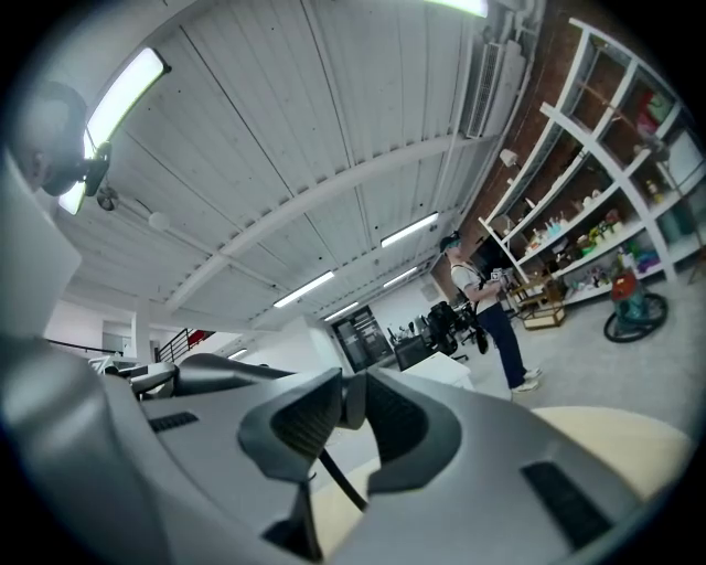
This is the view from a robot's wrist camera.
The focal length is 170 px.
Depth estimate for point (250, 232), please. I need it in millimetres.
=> about 1654 mm
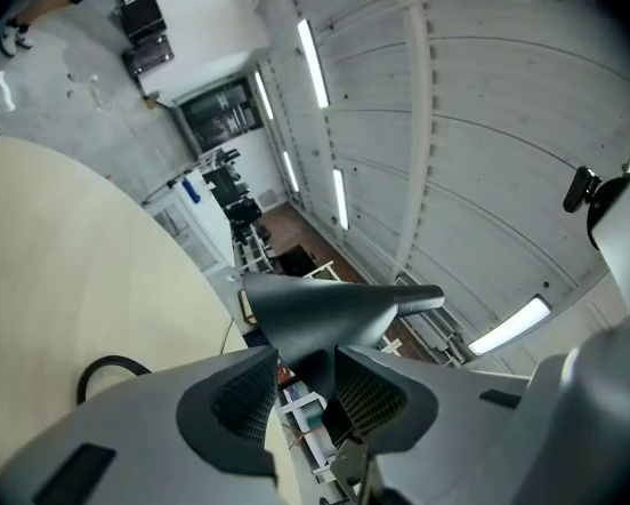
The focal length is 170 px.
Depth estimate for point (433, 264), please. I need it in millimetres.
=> about 2244 mm
